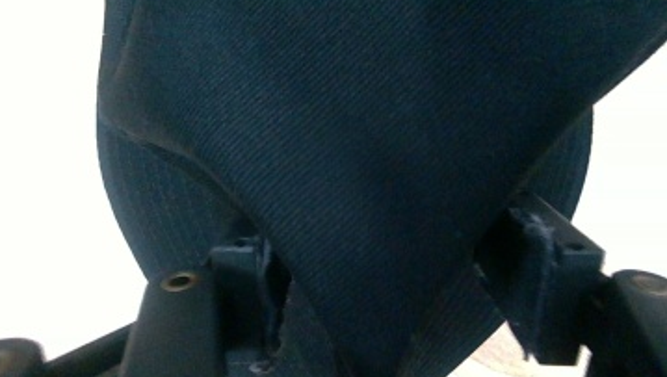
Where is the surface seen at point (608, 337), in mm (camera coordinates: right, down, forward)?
(46, 25, 65)

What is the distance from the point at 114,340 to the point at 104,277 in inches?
6.18

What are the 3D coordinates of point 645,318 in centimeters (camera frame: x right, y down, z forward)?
(4.7, 2.0, 5.8)

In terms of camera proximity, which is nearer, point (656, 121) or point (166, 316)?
point (166, 316)

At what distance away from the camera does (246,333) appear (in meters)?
0.079

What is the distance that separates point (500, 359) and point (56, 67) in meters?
0.272

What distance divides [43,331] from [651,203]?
1.066 ft

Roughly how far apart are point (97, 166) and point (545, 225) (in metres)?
0.206

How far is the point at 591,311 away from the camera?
0.070 metres

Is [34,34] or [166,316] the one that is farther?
[34,34]

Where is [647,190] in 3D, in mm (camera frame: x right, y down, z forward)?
(172, 1, 214)

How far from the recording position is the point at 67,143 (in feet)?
0.674

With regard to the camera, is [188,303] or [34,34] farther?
[34,34]

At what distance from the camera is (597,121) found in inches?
8.43

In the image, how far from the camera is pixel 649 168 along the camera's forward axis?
8.44 inches

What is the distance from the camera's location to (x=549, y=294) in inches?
2.82

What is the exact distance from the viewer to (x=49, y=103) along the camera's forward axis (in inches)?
8.08

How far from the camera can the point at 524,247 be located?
0.079 meters

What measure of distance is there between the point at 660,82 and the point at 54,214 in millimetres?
327

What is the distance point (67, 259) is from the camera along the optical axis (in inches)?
8.06

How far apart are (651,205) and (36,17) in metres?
0.336
